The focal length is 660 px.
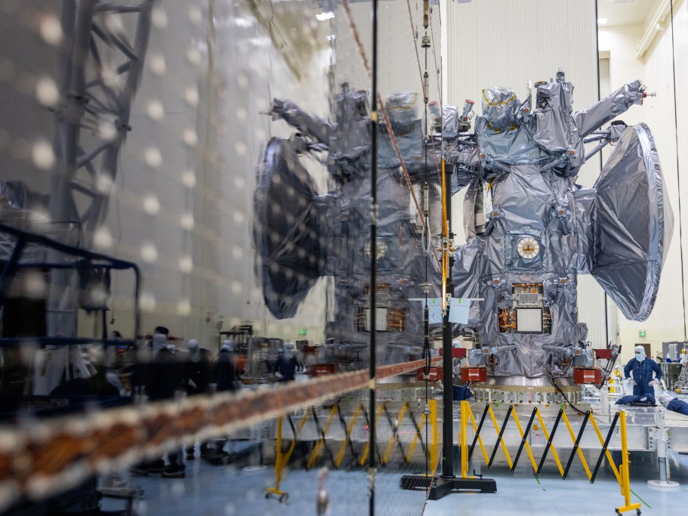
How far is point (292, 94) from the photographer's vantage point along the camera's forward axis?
1.51m

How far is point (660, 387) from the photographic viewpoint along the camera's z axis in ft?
56.1

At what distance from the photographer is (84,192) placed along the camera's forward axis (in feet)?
2.28

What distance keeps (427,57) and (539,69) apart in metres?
12.5

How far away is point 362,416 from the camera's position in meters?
2.53

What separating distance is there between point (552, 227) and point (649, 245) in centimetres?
123

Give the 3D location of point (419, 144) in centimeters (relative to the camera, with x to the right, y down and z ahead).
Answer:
(57, -85, 492)

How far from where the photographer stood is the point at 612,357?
8.93 meters

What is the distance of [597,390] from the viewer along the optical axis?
41.6ft

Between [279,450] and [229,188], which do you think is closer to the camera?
[229,188]

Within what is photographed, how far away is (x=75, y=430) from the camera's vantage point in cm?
63

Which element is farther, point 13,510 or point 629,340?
point 629,340

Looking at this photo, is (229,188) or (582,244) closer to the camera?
(229,188)

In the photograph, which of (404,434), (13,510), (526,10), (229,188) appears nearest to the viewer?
(13,510)

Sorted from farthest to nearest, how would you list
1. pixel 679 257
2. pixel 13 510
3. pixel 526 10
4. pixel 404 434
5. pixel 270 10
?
pixel 679 257 → pixel 526 10 → pixel 404 434 → pixel 270 10 → pixel 13 510

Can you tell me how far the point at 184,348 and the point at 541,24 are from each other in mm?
18586

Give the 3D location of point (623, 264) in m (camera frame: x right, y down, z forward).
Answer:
(3.73, 0.08, 8.72)

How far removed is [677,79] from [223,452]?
25.5m

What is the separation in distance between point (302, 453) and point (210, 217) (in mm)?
826

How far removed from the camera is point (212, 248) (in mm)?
1014

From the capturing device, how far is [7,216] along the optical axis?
621 mm

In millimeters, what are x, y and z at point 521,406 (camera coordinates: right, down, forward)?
(2280, 1911, 8403)

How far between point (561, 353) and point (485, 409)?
1.69m
